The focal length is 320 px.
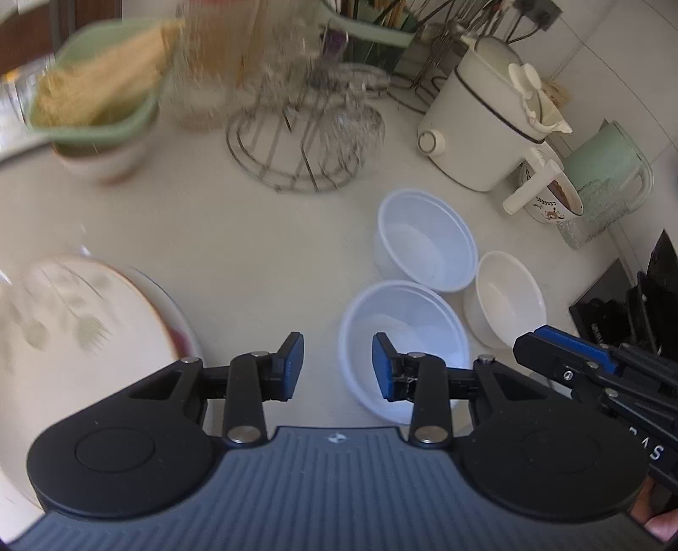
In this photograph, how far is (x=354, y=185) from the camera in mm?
368

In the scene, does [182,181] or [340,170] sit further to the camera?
[340,170]

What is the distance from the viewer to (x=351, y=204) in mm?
351

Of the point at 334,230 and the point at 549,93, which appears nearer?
the point at 334,230

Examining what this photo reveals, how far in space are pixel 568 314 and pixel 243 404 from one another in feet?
1.733

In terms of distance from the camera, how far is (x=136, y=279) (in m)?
0.197

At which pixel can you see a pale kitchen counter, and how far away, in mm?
[254,236], 290 mm

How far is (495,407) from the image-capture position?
65 millimetres

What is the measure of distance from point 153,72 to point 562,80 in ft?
3.552

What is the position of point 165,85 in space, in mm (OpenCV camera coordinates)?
(-140, -147, 198)

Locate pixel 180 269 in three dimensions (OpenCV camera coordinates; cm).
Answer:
(-13.7, 0.2, 25.0)

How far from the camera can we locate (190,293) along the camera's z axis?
0.245 meters

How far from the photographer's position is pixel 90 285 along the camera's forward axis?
0.178 metres

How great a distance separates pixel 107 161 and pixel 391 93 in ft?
1.600

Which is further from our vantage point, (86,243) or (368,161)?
(368,161)

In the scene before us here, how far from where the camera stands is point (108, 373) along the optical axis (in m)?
0.177

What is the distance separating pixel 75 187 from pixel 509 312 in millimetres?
525

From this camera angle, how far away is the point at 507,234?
1.438 feet
